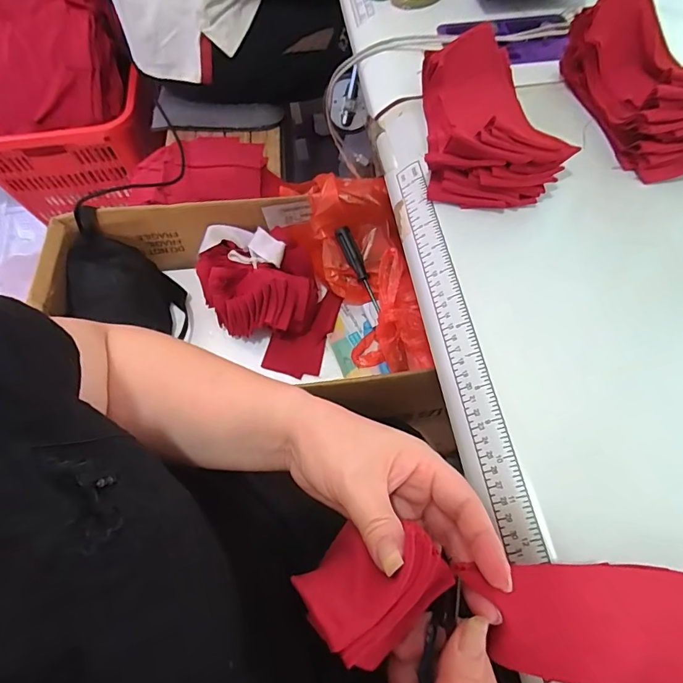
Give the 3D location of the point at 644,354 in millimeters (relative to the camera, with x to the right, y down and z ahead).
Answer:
(225, 10, 329)

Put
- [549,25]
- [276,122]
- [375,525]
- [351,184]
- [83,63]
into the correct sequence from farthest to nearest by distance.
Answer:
[83,63] > [276,122] > [351,184] > [549,25] > [375,525]

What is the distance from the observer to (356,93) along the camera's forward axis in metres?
0.736

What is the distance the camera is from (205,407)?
0.299 meters

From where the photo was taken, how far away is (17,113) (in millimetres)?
1122

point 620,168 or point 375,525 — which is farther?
point 620,168

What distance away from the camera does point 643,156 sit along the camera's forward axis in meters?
0.376

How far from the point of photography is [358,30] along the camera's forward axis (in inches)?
20.00

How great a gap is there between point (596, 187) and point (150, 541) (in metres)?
0.428

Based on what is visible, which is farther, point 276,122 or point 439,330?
point 276,122

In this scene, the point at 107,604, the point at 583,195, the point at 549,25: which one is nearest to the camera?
the point at 107,604

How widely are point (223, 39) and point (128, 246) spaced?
403mm

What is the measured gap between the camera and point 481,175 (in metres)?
0.355

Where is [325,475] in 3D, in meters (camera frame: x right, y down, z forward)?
(-0.009, 0.075, 0.249)

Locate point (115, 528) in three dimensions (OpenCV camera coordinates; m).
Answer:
(-0.100, 0.083, 0.197)

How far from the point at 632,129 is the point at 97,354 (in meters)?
0.467

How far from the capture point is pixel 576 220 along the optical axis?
374 mm

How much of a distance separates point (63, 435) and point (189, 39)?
80.9 centimetres

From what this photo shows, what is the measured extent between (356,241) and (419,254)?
0.315 meters

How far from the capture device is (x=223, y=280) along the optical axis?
642 mm

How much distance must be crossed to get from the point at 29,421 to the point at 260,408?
0.127 meters

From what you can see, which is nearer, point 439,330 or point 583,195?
point 439,330

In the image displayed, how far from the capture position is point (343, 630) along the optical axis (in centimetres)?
19.2
